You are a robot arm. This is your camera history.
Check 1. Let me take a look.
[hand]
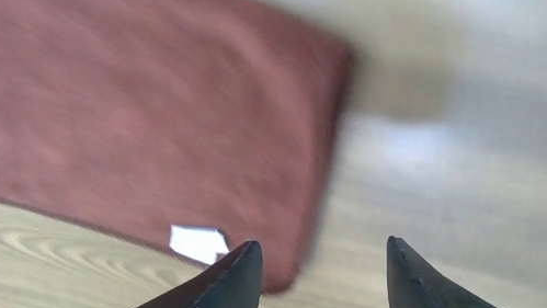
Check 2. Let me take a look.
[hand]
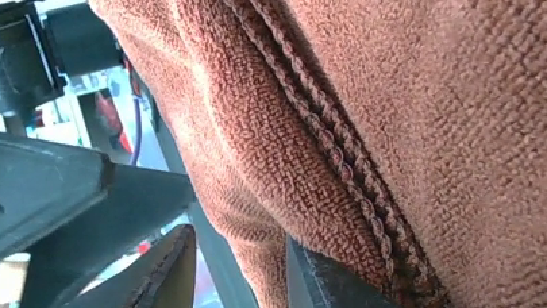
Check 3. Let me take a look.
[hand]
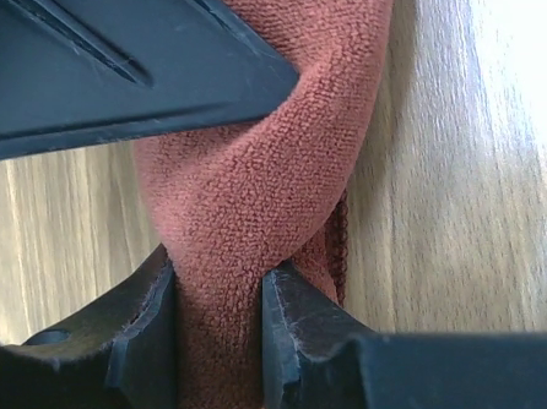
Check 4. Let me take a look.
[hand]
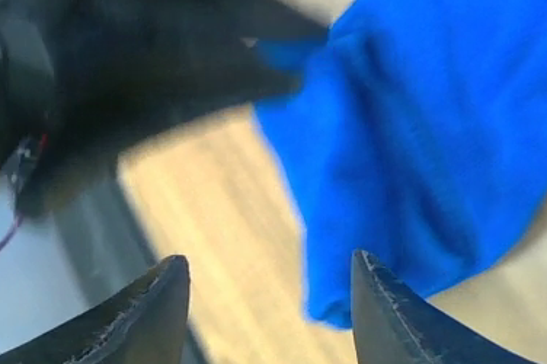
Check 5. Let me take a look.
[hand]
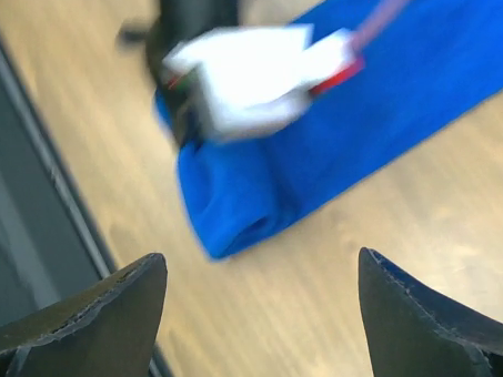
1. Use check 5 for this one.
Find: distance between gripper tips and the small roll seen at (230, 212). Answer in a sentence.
The straight-line distance between the gripper tips and the small roll seen at (230, 212) is 16.8 cm.
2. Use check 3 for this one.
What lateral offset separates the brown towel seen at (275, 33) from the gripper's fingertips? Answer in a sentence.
The lateral offset of the brown towel seen at (275, 33) from the gripper fingertips is 1.3 cm right.
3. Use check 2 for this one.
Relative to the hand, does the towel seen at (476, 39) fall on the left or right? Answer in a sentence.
For alignment with the towel seen at (476, 39), the direction of travel is right.
